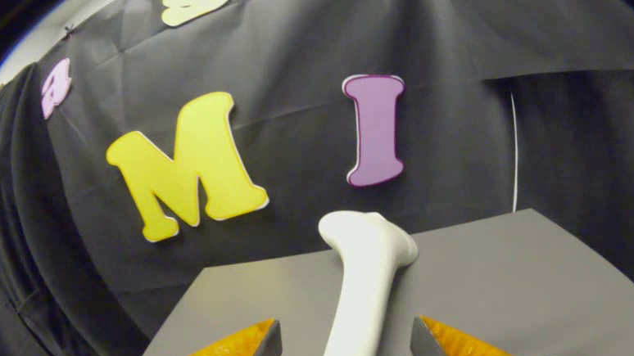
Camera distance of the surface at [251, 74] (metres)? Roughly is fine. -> 0.53 metres from the camera.
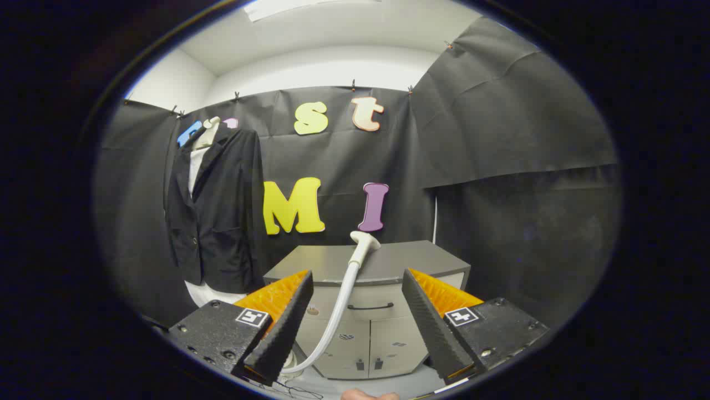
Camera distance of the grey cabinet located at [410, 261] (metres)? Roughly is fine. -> 0.49 metres from the camera.
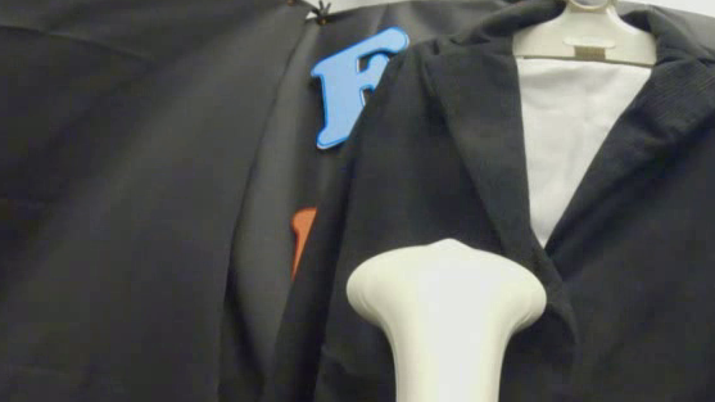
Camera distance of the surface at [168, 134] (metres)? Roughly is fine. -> 0.79 metres from the camera.
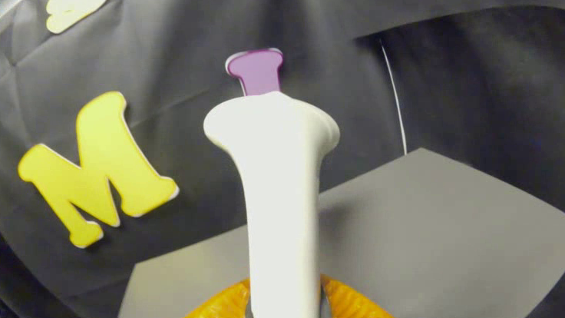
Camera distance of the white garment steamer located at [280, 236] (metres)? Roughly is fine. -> 0.12 metres from the camera.
